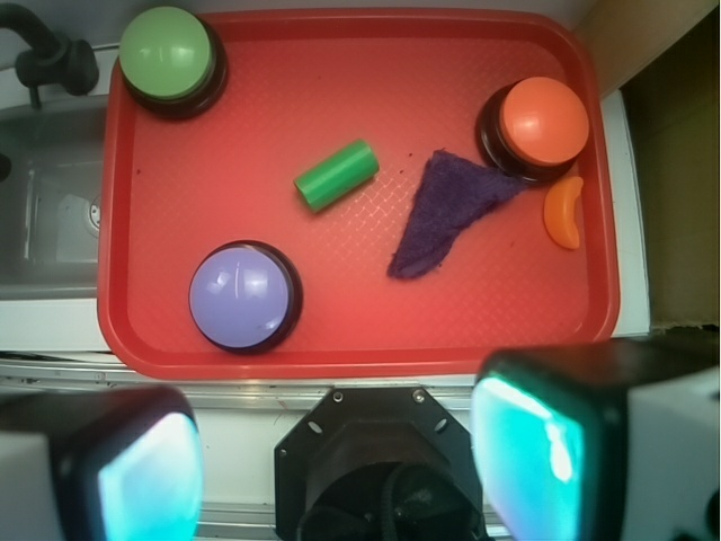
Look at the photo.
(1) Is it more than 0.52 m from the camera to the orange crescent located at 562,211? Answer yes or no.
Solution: no
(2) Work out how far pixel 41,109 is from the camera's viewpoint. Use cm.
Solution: It's roughly 33 cm from the lens.
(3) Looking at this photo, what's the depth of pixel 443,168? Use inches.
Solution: Somewhere near 12 in.
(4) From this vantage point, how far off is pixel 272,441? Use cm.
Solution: Pixel 272,441 sits about 31 cm away.
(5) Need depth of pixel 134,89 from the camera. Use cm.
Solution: The camera is 31 cm from pixel 134,89.
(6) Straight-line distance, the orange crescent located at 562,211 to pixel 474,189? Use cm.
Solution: I get 9 cm.
